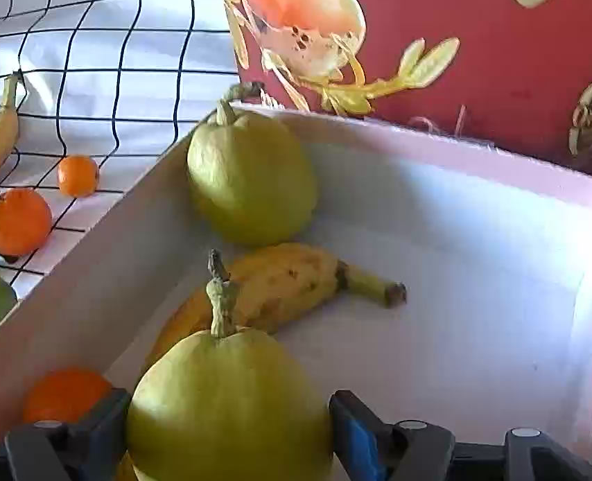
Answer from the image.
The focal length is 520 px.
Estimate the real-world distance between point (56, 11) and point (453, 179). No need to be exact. The vector from point (56, 11) to point (453, 179) has a length of 36 centimeters.
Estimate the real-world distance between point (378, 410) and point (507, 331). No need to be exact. The vector from point (378, 410) to point (507, 331) has a length of 7 centimeters.
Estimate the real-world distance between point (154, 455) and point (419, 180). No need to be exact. The vector from point (154, 455) to point (419, 180) has a length of 17 centimeters.
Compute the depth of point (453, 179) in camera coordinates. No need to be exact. Relative to the camera, point (453, 179) sits at a depth of 22 centimeters.
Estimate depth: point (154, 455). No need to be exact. From where the picture was taken, point (154, 455) is about 11 centimeters away.
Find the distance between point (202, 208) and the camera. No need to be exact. Along the camera's viewing axis, point (202, 208) is 23 centimeters out.
